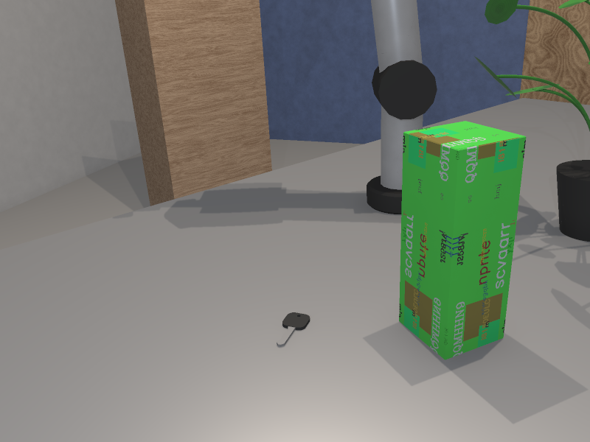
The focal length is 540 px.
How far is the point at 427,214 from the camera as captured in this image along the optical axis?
493 mm

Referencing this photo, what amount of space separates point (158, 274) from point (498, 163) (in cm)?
45.3

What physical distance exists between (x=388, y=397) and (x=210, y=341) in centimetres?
19.7

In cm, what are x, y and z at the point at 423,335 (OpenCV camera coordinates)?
(12.9, 11.5, 54.1)

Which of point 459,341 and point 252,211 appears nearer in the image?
point 459,341

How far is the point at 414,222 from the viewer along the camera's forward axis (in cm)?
51.3

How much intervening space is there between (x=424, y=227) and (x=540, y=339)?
172 mm

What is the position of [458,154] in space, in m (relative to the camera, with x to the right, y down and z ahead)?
(0.133, -0.054, 0.437)

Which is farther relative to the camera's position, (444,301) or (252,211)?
(252,211)

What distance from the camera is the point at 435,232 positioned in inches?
19.17

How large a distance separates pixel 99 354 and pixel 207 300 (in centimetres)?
13.8

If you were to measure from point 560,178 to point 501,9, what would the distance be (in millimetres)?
286

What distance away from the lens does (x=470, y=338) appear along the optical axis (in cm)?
52.1

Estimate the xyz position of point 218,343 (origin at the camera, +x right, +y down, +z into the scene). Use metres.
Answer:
(-0.080, 0.128, 0.562)

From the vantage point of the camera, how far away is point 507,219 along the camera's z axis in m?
0.487

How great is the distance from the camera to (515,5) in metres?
0.524

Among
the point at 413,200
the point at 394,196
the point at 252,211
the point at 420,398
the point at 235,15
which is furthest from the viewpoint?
the point at 235,15

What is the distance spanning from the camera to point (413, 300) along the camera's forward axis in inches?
21.46

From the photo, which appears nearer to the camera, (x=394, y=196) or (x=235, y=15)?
(x=394, y=196)

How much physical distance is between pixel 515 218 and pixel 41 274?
60.1cm

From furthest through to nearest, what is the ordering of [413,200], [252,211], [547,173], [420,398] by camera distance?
[547,173] → [252,211] → [413,200] → [420,398]

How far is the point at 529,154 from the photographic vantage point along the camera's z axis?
111.1cm

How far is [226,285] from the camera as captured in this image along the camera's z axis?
675mm
